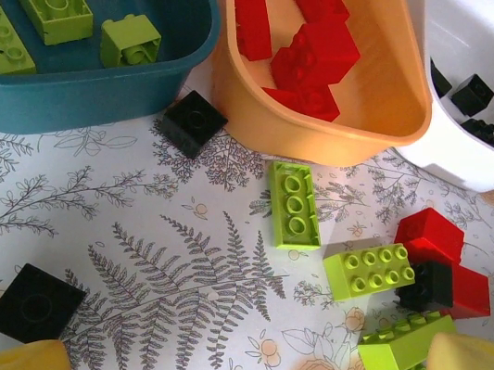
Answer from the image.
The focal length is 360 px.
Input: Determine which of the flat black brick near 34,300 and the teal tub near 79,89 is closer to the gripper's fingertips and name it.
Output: The flat black brick
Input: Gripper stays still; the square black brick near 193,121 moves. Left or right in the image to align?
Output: Right
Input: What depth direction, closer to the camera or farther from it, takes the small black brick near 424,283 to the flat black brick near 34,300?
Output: Closer
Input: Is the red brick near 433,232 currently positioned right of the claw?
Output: Yes
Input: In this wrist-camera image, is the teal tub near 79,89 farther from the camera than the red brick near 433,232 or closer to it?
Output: Closer
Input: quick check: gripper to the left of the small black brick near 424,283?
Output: Yes
